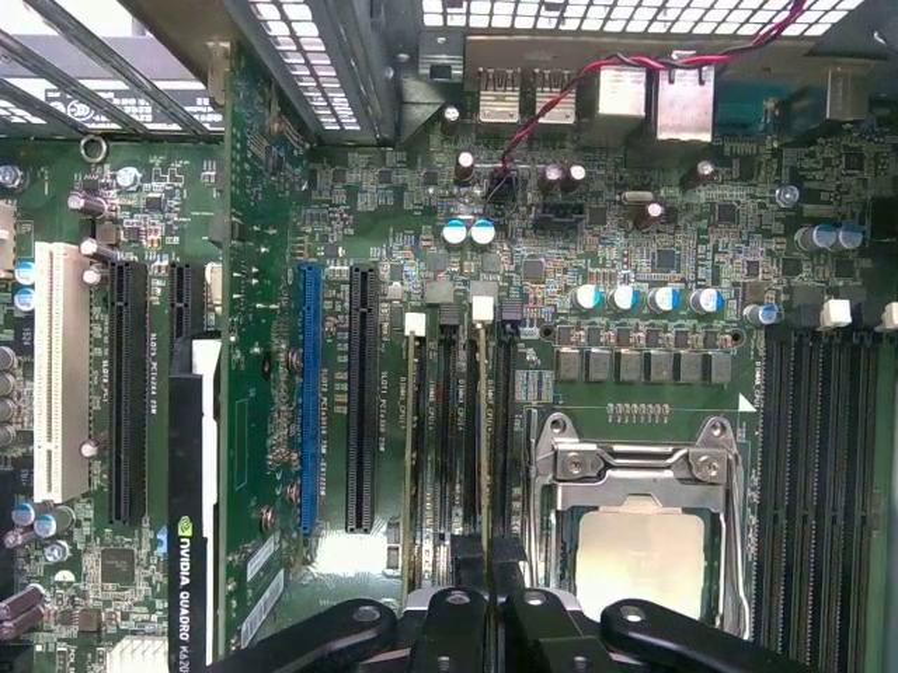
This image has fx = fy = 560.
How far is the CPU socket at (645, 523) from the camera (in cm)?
19.4
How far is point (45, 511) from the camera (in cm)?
19.0
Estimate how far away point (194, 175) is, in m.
0.192
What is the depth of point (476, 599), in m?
0.115
